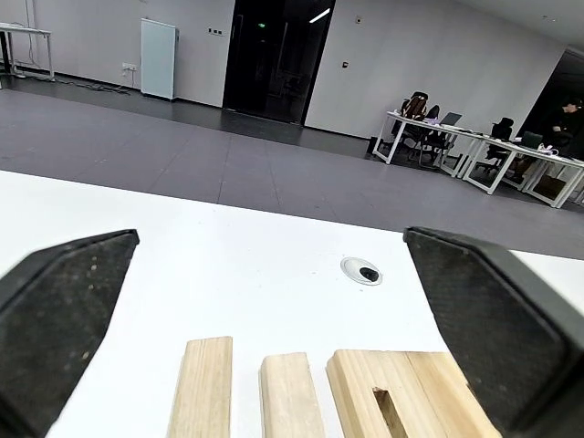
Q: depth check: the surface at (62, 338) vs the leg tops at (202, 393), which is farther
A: The leg tops at (202, 393)
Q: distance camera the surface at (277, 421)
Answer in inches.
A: 7.6 inches
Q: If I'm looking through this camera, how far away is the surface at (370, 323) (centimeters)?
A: 32.5 centimeters
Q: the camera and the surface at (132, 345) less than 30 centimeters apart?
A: Yes
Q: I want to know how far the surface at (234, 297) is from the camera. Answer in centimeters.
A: 31.2 centimeters
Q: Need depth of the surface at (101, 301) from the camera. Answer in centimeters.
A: 7.7 centimeters
